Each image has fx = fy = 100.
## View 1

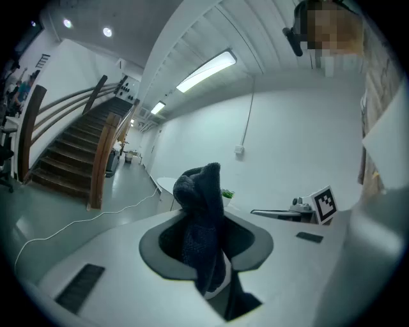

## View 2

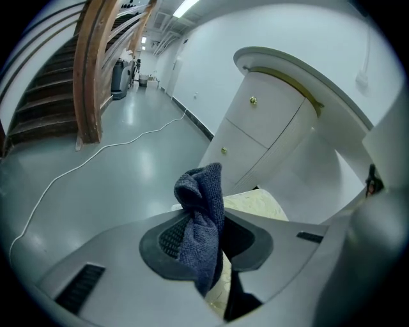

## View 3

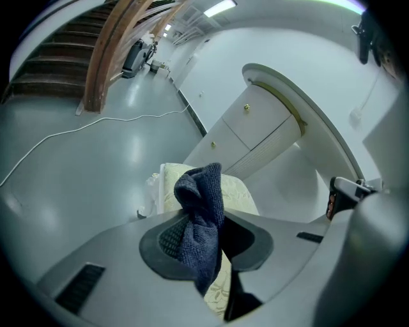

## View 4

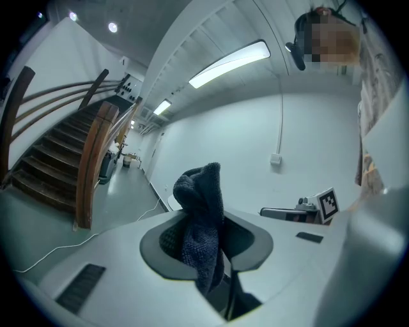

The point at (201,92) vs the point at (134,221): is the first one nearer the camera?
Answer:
no
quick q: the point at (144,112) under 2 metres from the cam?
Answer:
no
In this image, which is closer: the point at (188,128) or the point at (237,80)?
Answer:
the point at (237,80)
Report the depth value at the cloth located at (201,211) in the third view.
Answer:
0.1 metres
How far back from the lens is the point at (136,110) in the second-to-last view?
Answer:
0.8 metres
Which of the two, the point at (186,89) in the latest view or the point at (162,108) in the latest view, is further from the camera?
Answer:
the point at (162,108) in the latest view
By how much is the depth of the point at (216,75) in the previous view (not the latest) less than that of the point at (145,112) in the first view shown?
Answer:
2.1 metres
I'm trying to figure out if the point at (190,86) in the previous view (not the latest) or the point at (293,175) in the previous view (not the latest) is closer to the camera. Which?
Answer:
the point at (293,175) in the previous view (not the latest)
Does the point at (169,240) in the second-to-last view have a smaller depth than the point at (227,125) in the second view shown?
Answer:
yes
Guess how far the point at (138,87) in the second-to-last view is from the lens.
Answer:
1.1 metres
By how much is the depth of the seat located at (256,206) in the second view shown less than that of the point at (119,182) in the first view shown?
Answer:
1.7 metres
